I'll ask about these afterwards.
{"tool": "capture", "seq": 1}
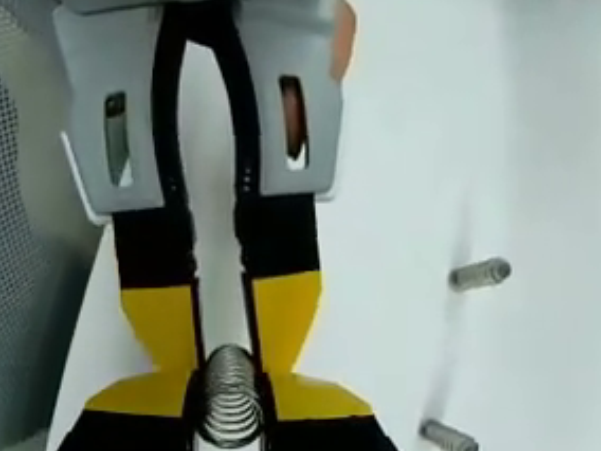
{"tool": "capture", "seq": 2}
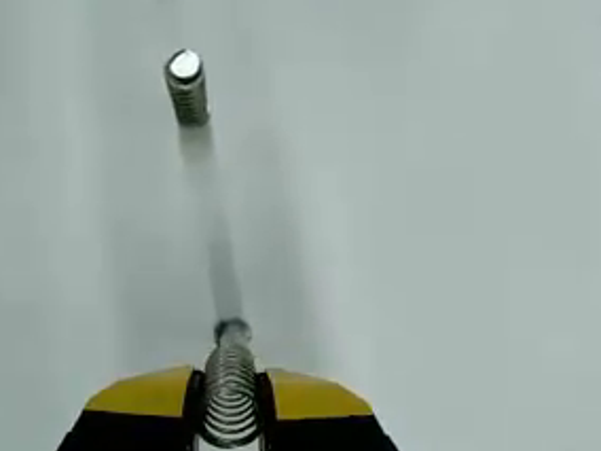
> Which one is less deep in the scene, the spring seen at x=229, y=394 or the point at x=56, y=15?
The spring seen at x=229, y=394.
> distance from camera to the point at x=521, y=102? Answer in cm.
~25.0 cm.
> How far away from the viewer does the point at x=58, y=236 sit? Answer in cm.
~19.3 cm.
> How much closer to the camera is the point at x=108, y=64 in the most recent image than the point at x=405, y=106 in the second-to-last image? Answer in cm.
11.8 cm.
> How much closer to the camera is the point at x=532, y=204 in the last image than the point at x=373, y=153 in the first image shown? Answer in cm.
6.6 cm.
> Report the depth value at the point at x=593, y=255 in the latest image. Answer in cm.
~25.2 cm.
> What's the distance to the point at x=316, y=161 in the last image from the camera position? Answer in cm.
~22.1 cm.
